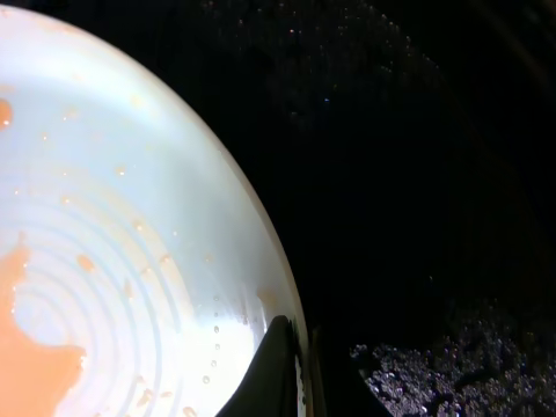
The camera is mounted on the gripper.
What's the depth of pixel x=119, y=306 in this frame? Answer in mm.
112 millimetres

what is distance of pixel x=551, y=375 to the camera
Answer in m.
0.089 metres

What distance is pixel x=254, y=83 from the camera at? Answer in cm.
9.9 centimetres

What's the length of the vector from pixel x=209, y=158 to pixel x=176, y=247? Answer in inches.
1.0 inches

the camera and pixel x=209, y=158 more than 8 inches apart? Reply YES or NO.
NO

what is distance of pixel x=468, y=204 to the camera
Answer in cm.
9.0 centimetres

